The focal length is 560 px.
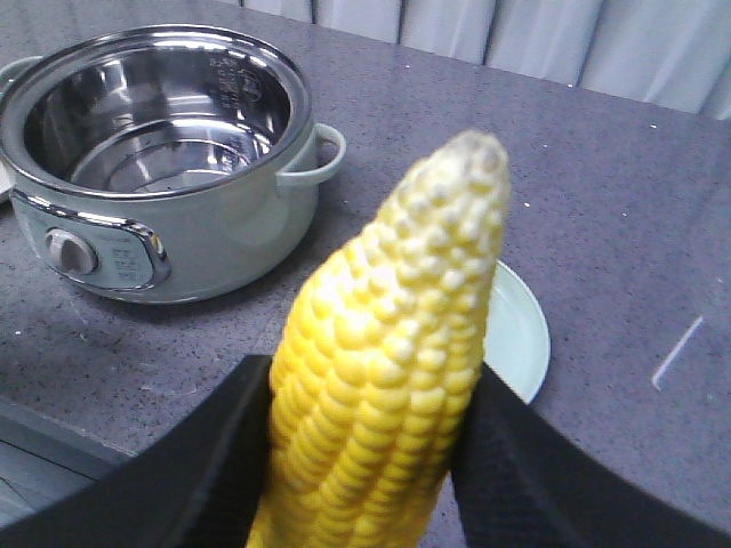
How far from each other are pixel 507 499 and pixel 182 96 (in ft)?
1.756

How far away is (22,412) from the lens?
0.408m

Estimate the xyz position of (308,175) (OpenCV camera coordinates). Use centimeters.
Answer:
(-4.0, -5.6, 40.7)

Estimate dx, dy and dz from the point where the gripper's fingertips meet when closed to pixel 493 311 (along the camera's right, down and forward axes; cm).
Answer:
(10.7, 1.8, 34.8)

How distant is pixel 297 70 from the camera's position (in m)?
0.486

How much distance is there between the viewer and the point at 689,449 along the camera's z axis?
406 millimetres

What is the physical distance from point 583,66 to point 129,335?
0.617m

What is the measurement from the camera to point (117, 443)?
392 mm

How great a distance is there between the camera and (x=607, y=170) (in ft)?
2.028

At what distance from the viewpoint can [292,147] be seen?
1.380ft

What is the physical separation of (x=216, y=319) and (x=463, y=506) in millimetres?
417

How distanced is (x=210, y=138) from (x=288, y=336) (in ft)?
1.575

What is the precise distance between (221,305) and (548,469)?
0.422 metres

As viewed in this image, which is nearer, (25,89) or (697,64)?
(25,89)

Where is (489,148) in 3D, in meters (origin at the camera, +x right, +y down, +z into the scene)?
(0.019, -0.016, 0.088)

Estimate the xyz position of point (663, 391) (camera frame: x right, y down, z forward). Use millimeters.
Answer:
(229, 106, 437)

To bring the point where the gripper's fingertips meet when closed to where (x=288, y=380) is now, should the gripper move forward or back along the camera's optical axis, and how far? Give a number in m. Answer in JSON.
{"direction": "back", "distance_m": 0.018}

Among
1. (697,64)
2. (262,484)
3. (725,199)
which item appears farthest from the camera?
(697,64)

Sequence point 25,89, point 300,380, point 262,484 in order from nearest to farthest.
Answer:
point 262,484, point 300,380, point 25,89

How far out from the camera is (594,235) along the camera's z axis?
0.549 m

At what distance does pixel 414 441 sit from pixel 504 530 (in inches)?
1.43

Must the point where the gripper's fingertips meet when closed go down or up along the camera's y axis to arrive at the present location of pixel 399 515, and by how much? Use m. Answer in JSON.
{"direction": "down", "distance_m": 0.019}

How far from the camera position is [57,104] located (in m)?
0.475

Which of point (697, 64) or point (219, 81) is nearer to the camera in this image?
point (219, 81)

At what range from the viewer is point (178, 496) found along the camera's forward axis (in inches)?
2.67

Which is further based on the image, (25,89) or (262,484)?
(25,89)

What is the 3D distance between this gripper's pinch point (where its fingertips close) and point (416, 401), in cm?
2.7
